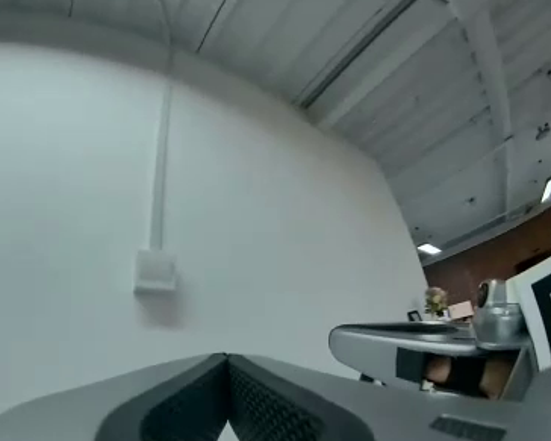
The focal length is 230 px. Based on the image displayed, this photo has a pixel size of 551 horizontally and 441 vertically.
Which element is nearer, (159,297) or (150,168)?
(159,297)

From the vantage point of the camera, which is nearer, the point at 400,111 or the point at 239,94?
the point at 239,94

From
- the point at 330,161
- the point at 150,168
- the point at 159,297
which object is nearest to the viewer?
the point at 159,297

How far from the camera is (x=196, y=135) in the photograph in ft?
2.481

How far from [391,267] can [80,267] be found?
4.719 ft

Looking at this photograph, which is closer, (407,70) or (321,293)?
(321,293)

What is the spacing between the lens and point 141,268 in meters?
0.396

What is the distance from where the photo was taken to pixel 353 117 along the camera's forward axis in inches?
70.39

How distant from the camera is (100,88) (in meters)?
0.583

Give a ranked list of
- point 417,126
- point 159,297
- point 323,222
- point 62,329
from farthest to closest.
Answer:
point 417,126 → point 323,222 → point 159,297 → point 62,329

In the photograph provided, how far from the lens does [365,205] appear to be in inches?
57.04

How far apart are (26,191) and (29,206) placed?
4.3 centimetres

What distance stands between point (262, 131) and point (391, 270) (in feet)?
3.400

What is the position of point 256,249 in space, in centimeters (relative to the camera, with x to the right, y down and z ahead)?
(-5.6, 8.6, 68.2)

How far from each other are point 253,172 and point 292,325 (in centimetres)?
55.3

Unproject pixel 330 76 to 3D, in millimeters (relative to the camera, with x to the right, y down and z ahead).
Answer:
(406, -985, 1480)

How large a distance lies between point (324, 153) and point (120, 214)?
48.45 inches

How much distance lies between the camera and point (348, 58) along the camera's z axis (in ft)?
4.533

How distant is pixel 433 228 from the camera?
4168mm

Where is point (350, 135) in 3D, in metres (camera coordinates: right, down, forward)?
(0.657, -0.731, 1.956)

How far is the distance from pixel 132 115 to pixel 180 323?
651mm

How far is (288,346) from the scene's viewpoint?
0.588 m

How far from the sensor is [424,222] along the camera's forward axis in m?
3.838
